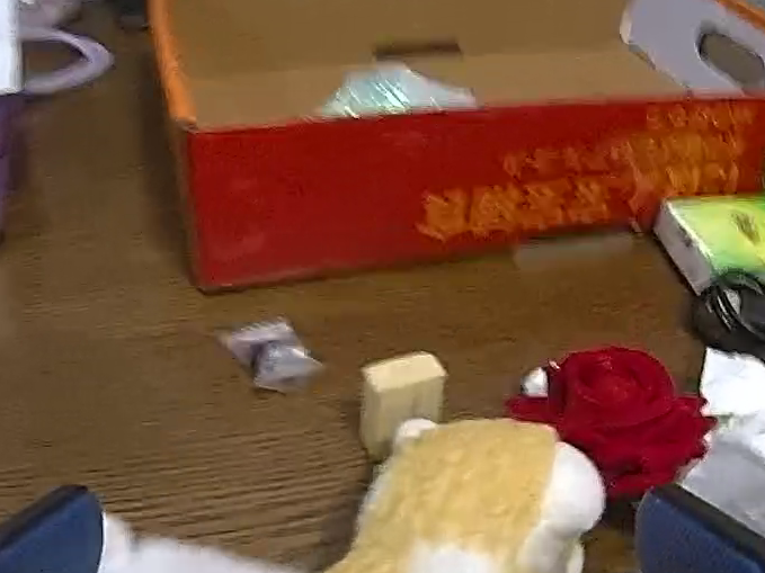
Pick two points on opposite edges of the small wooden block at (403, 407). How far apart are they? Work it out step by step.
True size ≈ 2.5 cm
Edges: (361, 407), (442, 407)
Size in pixels = 442 - 361 = 81 px
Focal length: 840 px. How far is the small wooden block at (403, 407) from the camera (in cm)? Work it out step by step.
Depth = focal length · true size / size in pixels = 840 · 2.5 / 81 = 25.9 cm
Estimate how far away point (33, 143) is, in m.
0.42
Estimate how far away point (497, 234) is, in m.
0.34
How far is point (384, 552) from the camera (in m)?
0.17
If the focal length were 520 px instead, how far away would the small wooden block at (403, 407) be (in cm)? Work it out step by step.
Depth = focal length · true size / size in pixels = 520 · 2.5 / 81 = 16.0 cm
